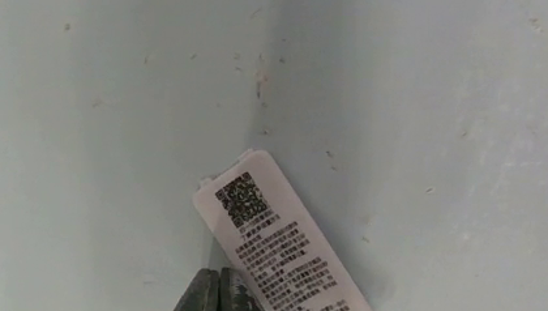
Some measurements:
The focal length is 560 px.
1. Depth to the spot at pixel (504,3), please. (in cm)
12.6
2. Report the depth value at the spot at pixel (232,118). (in cm)
13.9
3. What's the 3D distance the spot at pixel (283,284) to the spot at pixel (544,41)? (in cm)
8.1
4. distance camera the spot at pixel (31,208)
(in cm)
15.3
5. Report the depth value at the spot at pixel (137,180). (in cm)
14.6
6. Depth of the spot at pixel (283,284) from the viewer? (in cm)
14.6
